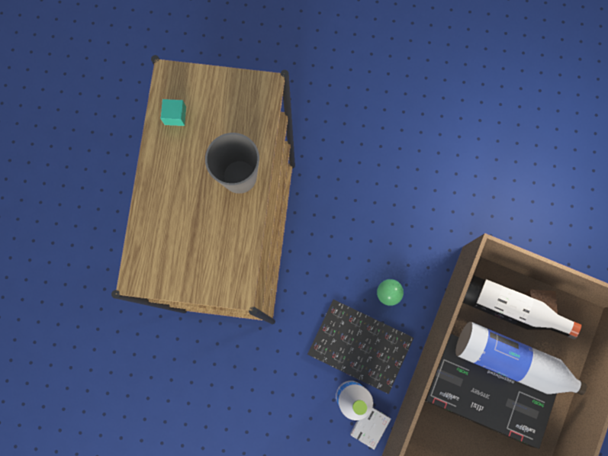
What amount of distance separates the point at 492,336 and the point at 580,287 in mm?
262

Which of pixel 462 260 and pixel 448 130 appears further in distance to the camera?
pixel 448 130

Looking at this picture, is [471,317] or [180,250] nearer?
[180,250]

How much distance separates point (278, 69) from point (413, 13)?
16.26 inches

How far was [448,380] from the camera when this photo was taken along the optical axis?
1.641 metres

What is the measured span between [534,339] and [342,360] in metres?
0.497

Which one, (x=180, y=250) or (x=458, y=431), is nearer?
(x=180, y=250)

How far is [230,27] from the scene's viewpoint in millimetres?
1869

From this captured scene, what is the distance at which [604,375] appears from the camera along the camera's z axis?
1572 millimetres

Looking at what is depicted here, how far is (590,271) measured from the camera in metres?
1.752

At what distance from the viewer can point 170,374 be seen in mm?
1714

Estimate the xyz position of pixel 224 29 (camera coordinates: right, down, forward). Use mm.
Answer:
(-221, -554, 1868)

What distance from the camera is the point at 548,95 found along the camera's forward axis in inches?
72.11

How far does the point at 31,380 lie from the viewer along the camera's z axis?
67.43 inches

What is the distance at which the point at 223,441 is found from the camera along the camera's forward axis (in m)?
1.685

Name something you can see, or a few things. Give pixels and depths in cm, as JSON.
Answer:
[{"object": "cube", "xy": [173, 112], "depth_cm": 113.2}, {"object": "box", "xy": [490, 398], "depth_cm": 163.4}, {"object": "ball", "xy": [390, 292], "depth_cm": 167.9}]

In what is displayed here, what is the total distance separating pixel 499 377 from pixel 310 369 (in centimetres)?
46.9

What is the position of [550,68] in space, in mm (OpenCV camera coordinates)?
(678, -440, 1845)
